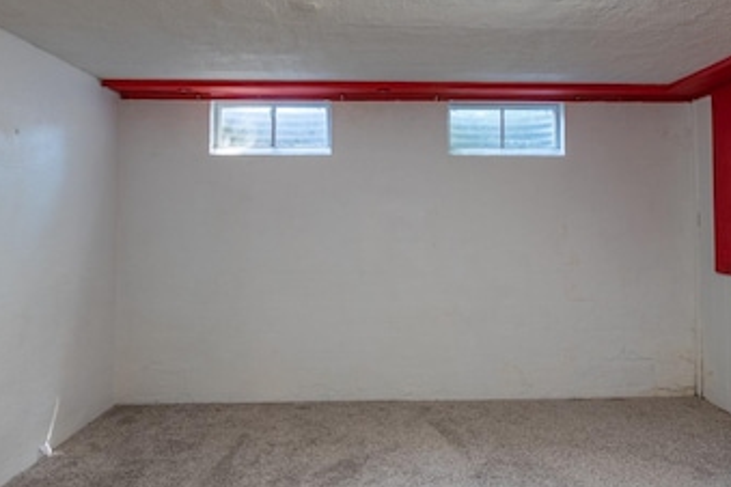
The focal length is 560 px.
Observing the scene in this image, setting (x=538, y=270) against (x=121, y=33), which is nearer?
(x=121, y=33)

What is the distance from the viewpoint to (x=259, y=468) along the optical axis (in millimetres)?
2923

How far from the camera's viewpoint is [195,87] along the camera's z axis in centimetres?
371

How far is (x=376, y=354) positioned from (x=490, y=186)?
1.48 m

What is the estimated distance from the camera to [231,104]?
412 centimetres

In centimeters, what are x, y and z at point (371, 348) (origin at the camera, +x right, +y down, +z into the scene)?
(6, 76, 404)

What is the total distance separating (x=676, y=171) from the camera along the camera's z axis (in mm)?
4009

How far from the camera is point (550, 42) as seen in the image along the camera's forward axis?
282 centimetres

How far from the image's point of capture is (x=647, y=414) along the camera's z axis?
3623mm

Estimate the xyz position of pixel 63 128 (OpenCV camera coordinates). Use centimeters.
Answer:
(-176, -67, 332)

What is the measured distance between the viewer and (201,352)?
404 cm

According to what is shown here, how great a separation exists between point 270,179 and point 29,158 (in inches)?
59.3

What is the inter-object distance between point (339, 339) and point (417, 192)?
121cm

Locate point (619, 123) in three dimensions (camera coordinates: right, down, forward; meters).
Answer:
(1.87, -0.88, 4.01)

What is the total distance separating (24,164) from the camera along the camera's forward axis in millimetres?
2938

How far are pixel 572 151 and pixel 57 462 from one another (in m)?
3.79

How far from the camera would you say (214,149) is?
13.3 ft

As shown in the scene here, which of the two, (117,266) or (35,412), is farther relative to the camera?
(117,266)

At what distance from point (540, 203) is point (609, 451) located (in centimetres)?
175

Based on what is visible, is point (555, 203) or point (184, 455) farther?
point (555, 203)

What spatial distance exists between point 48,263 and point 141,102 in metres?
1.42
